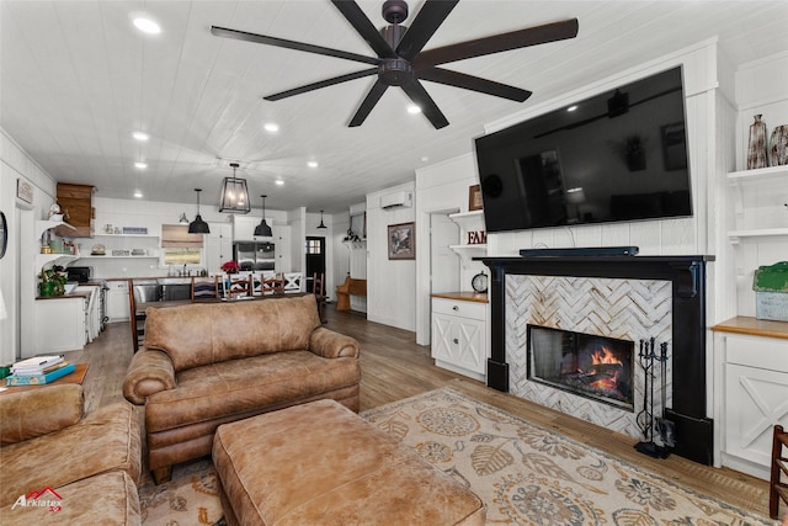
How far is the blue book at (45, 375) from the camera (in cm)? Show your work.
Edge pixels: (7, 383), (75, 369)
Physical span ≈ 38.7 cm
Apparent span = √((75 − 7)² + (383 − 369)²) = 69 px
Focal length ≈ 360 px
Distance = focal length × physical span / apparent span = 360 × 38.7 / 69 = 201.9 cm
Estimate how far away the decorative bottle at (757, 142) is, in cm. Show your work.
Edge pixels: (757, 114), (757, 169)
Physical span ≈ 36.6 cm
Apparent span = 169 − 114 = 55 px
Distance = focal length × physical span / apparent span = 360 × 36.6 / 55 = 239.6 cm
